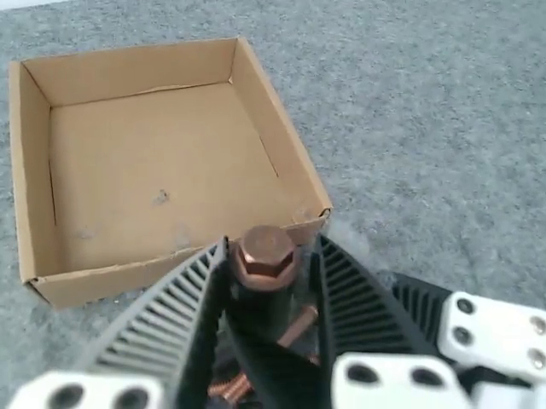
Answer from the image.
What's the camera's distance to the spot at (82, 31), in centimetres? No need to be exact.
36
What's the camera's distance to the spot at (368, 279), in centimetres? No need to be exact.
11
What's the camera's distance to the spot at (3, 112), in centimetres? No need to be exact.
29
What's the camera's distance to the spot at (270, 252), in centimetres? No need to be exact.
12
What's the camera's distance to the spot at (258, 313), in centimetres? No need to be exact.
13
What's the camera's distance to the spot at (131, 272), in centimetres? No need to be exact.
20
